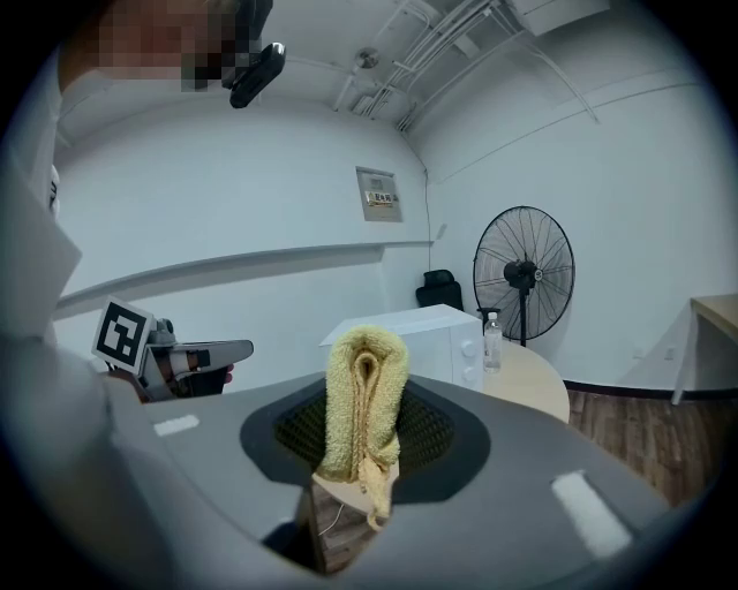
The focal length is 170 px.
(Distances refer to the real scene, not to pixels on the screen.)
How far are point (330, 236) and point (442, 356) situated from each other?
3.806 ft

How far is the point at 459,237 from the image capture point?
163.9cm

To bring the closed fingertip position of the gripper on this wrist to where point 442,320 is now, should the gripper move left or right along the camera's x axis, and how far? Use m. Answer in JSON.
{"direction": "right", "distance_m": 0.223}

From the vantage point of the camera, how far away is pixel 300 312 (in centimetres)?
132.6

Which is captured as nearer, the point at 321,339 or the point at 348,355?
the point at 348,355

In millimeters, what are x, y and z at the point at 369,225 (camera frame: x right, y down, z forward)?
(12, -571, 1462)

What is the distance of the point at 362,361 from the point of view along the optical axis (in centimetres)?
8.3

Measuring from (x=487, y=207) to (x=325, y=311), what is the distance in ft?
5.609

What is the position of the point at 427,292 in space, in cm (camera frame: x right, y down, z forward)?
(58.0, 1.2, 166.7)

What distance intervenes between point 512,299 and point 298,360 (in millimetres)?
1666

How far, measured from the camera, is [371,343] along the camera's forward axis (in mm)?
83

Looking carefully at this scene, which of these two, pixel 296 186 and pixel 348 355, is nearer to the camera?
pixel 348 355

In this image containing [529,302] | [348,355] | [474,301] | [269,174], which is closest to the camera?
[348,355]

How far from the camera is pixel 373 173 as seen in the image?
1.542m

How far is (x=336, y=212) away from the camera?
132.7 centimetres

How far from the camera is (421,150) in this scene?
172.8 centimetres

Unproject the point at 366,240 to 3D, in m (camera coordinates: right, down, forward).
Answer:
(-0.018, -0.429, 1.443)

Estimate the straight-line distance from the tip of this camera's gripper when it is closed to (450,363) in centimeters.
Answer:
42.7

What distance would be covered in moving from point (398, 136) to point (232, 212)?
200.0 centimetres

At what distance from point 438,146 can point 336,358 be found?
7.660 feet

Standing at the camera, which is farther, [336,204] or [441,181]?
[441,181]

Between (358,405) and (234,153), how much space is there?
1.742 metres

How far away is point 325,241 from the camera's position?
1.282m

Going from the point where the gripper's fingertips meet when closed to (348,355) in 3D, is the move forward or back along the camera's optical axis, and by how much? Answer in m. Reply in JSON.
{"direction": "back", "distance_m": 0.025}

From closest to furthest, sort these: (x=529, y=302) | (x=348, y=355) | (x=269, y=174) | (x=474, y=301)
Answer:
(x=348, y=355) → (x=529, y=302) → (x=269, y=174) → (x=474, y=301)

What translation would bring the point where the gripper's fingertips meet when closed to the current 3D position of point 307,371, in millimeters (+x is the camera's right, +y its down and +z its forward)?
(-492, 610, 1210)

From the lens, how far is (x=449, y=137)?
1.398 meters
